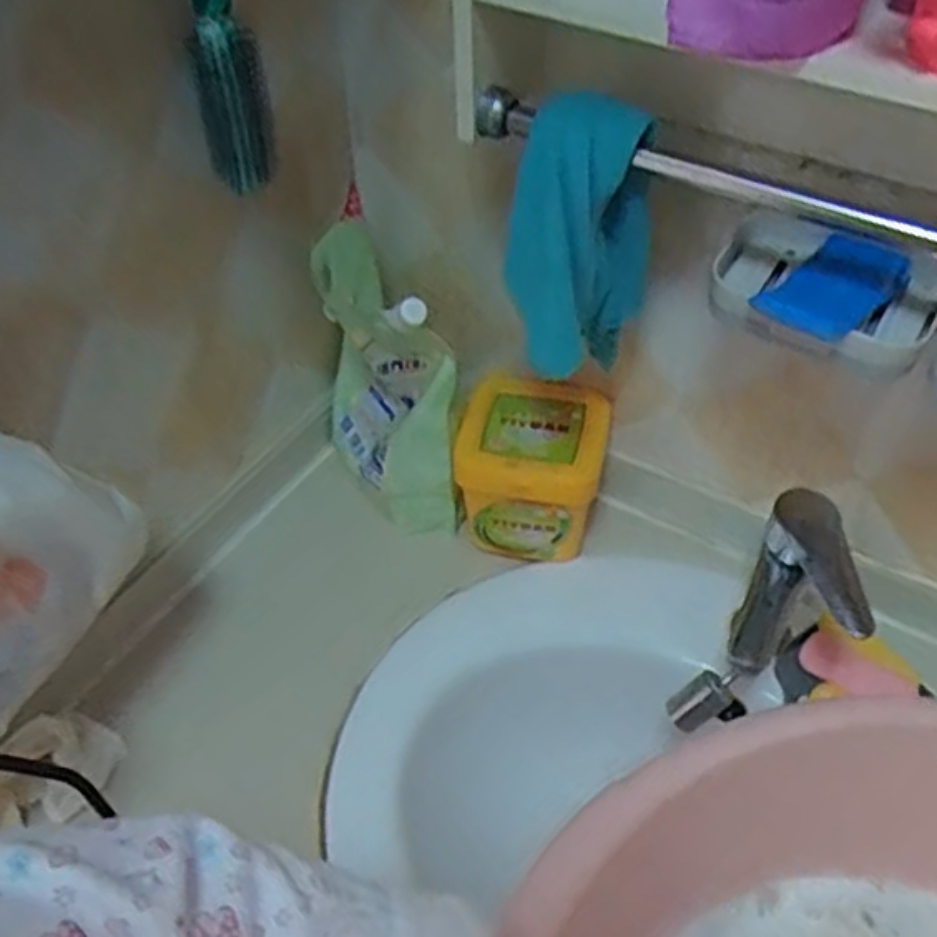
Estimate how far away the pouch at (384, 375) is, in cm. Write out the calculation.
Edges: (361, 225), (401, 527)
True span ~ 25.4 cm
Span in the image = sqrt((401 - 361)**2 + (527 - 225)**2) = 305 px
Focal length ~ 940 px
Depth = focal length * true span / span in the image = 940 * 25.4 / 305 = 78.3 cm
